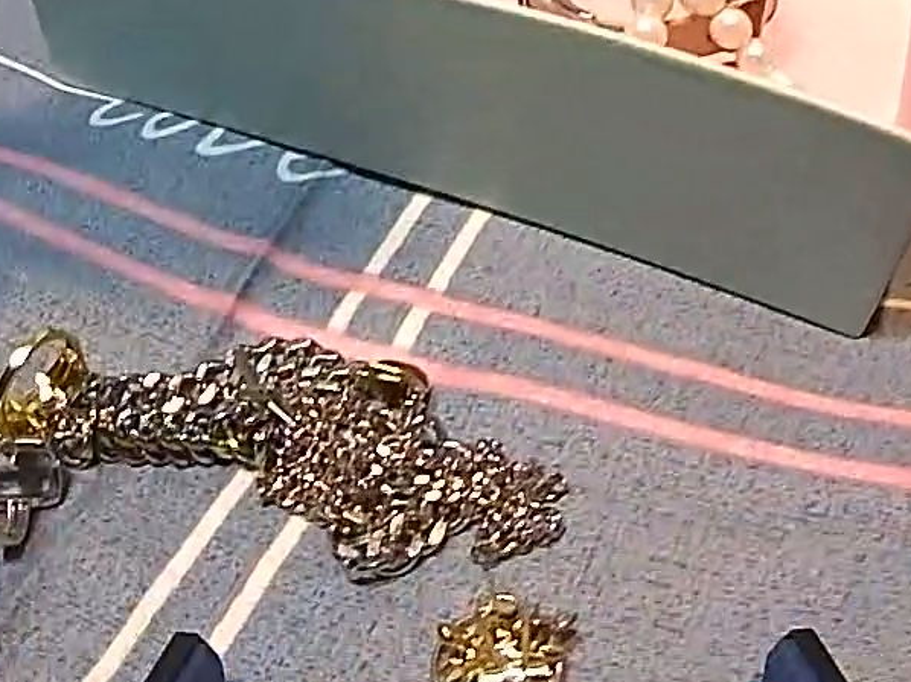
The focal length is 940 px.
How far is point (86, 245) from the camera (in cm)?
17.9
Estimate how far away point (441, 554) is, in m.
0.146
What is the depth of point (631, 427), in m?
0.157
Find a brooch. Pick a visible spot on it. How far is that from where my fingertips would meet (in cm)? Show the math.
Where the fingertips would meet: pixel (497, 656), depth ≈ 12.9 cm
Brooch: pixel (503, 659), depth ≈ 13.4 cm
Forward = object depth − fingertip depth = 13.4 − 12.9 = 0.5 cm
Right of the fingertips ≈ 0.1 cm
Down from the fingertips ≈ 0.2 cm
Straight-line distance = √(forward² + right² + down²) = √(0.5² + 0.1² + 0.2²) = 0.5 cm
